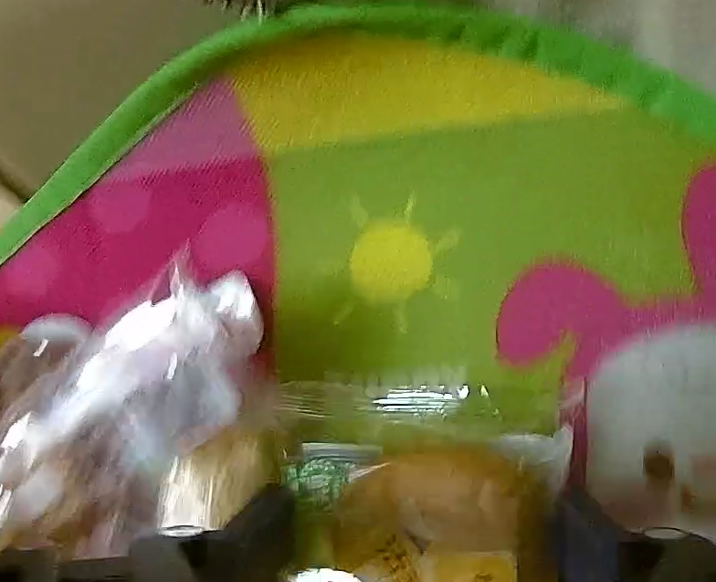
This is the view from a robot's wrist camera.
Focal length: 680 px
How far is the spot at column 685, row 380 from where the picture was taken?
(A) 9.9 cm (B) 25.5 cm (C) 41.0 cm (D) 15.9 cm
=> (D) 15.9 cm
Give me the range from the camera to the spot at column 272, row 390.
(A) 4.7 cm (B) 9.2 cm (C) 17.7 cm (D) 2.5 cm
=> (C) 17.7 cm
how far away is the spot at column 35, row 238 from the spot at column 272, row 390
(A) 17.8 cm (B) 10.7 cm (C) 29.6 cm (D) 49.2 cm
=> (B) 10.7 cm
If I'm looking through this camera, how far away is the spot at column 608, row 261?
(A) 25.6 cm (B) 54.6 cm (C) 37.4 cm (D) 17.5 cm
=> (D) 17.5 cm
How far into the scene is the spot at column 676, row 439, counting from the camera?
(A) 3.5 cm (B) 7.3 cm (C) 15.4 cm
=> (C) 15.4 cm
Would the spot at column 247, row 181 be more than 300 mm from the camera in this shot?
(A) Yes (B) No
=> (B) No
